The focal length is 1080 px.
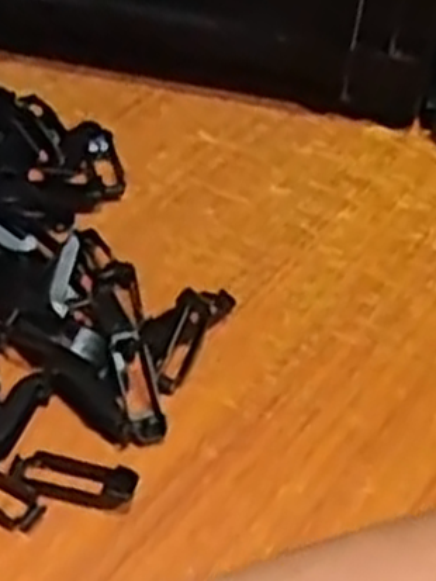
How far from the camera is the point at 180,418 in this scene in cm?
50.2

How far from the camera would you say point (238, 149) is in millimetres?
656

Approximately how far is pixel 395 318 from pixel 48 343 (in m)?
0.181

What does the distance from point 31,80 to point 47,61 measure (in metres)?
0.018

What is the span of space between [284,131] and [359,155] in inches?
1.91

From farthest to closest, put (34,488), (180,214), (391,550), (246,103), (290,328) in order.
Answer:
1. (246,103)
2. (180,214)
3. (290,328)
4. (34,488)
5. (391,550)

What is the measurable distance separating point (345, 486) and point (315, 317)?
4.17 inches

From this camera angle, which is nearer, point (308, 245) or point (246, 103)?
point (308, 245)

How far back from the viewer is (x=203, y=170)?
2.109 ft

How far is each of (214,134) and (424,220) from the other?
13.8 centimetres

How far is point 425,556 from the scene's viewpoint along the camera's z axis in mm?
337

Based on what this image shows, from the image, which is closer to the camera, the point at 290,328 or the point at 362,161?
the point at 290,328

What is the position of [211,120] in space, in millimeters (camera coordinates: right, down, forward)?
(-4, -105, 676)

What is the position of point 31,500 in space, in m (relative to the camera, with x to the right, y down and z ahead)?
(-0.080, 0.090, 0.459)

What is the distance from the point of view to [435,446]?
0.506 metres

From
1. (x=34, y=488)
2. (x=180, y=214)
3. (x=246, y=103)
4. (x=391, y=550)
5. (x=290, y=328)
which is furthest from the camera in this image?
(x=246, y=103)

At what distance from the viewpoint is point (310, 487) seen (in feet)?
1.586

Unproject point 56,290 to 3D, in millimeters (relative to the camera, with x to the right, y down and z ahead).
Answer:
(-80, 0, 531)

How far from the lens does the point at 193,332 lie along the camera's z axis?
0.534 meters

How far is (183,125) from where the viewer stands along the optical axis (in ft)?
2.196

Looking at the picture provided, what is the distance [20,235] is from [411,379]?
0.685 ft

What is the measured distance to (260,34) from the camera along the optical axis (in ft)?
2.142

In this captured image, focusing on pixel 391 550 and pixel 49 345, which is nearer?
pixel 391 550
